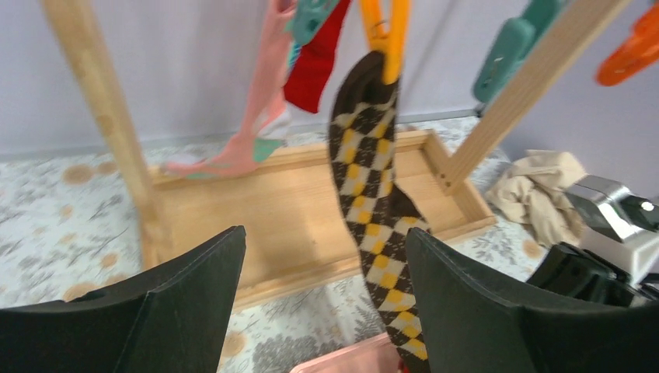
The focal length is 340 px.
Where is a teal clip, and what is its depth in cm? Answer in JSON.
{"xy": [522, 30], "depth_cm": 15.4}
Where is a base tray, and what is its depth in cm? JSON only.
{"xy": [277, 201], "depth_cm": 57.3}
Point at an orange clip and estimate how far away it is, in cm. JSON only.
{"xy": [635, 56], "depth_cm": 18.2}
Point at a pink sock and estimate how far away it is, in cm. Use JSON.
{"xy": [252, 144], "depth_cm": 40.1}
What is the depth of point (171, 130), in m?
0.60
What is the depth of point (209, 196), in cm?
54.6
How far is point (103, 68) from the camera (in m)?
0.23
